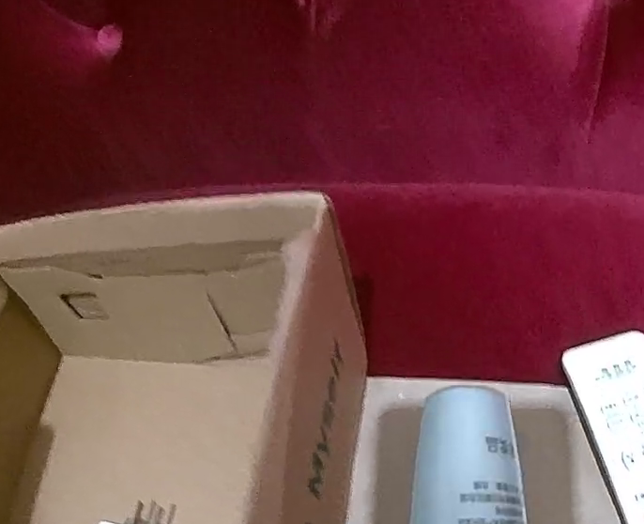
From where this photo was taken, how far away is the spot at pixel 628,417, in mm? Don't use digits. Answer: Two hundred twenty-four millimetres
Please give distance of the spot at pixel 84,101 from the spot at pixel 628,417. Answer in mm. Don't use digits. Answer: Four hundred forty-seven millimetres
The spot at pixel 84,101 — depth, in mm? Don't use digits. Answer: Four hundred forty millimetres
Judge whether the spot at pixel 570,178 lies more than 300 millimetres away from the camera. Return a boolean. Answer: True
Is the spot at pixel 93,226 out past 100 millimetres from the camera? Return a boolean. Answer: True
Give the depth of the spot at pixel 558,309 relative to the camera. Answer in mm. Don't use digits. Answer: Two hundred ninety-eight millimetres
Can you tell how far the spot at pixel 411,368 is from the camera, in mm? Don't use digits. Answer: Two hundred ninety-one millimetres
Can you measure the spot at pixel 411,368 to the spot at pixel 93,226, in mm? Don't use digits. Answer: One hundred seventy-four millimetres
